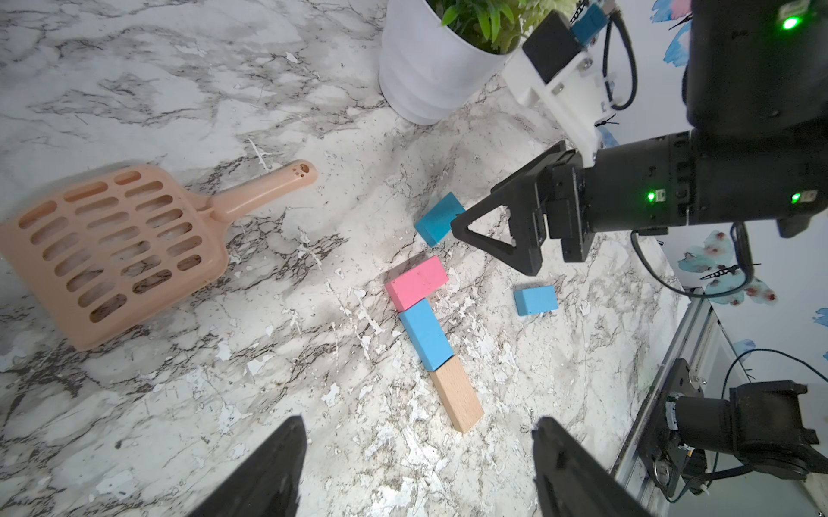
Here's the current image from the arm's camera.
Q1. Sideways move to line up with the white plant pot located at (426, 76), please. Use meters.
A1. Right by 0.008 meters

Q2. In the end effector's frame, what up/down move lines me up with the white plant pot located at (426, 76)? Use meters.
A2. Up by 0.113 meters

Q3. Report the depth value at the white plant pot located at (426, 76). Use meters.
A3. 0.279 meters

